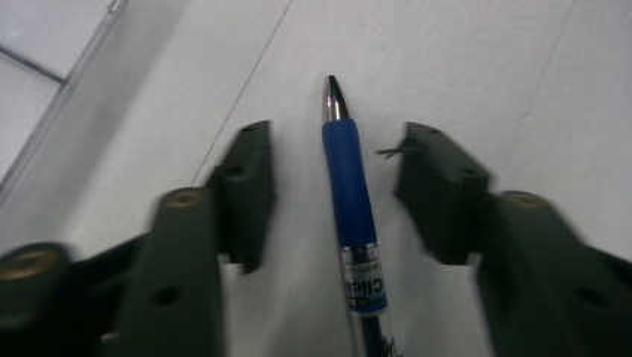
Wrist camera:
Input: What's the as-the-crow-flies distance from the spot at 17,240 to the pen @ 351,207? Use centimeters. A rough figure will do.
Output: 11 centimetres
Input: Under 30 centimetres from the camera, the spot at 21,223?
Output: yes
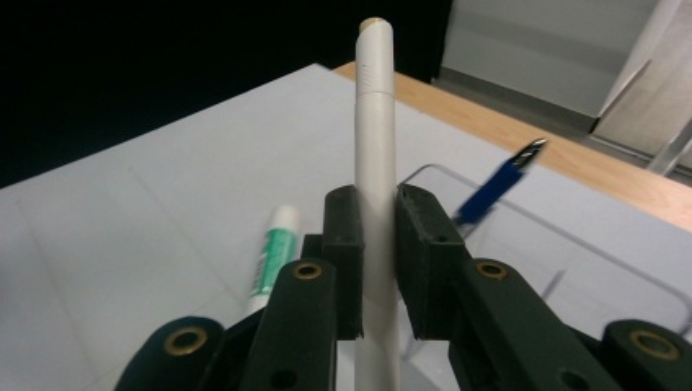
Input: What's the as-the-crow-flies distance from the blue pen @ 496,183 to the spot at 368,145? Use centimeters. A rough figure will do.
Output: 10 centimetres
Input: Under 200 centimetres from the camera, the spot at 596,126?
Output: yes
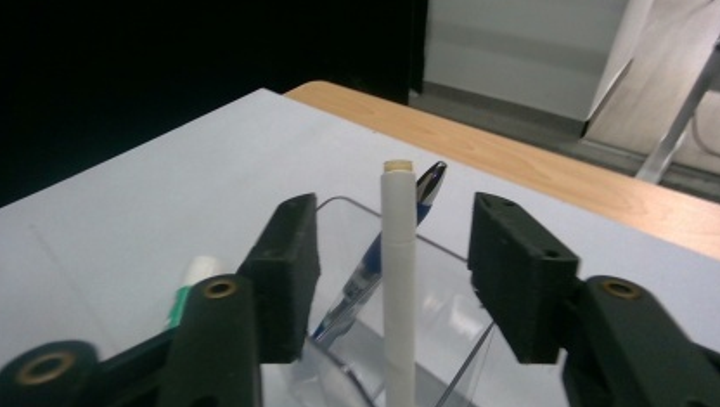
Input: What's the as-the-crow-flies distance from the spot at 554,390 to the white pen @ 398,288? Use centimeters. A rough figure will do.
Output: 13 centimetres
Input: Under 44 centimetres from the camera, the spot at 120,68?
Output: no
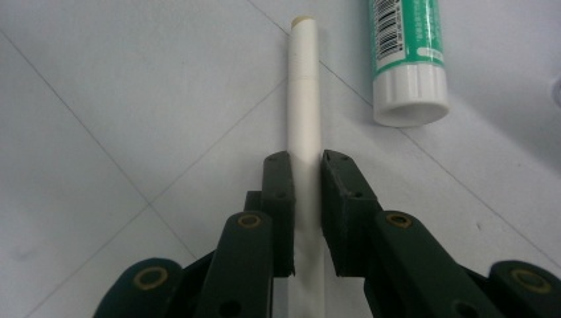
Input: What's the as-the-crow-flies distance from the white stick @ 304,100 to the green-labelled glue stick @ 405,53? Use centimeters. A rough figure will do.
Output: 4 centimetres
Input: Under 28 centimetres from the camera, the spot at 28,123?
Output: yes
